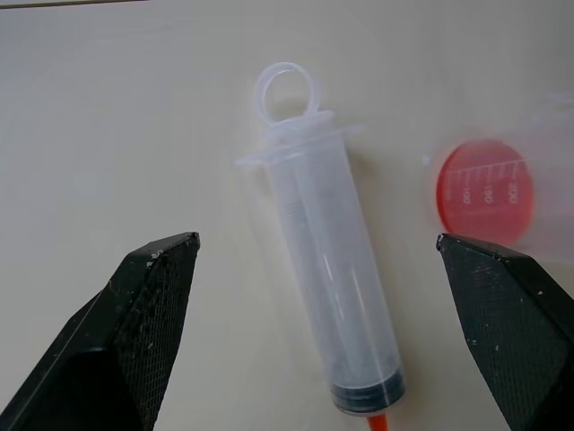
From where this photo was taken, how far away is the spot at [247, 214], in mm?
Looks like 167 mm.
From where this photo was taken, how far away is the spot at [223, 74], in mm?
Looks like 164 mm.
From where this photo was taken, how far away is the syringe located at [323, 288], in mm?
Looks like 174 mm.
